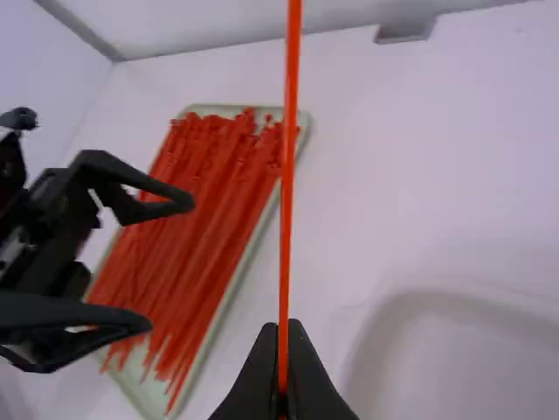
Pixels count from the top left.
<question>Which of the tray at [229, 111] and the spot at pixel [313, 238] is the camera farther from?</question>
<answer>The tray at [229, 111].</answer>
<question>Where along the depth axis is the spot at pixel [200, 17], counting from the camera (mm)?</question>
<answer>569 mm.</answer>
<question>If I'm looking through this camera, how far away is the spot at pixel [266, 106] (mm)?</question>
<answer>437 mm.</answer>
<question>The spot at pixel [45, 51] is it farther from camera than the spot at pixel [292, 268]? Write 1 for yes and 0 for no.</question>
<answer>1</answer>
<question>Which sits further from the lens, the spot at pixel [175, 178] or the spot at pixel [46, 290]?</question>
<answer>The spot at pixel [175, 178].</answer>
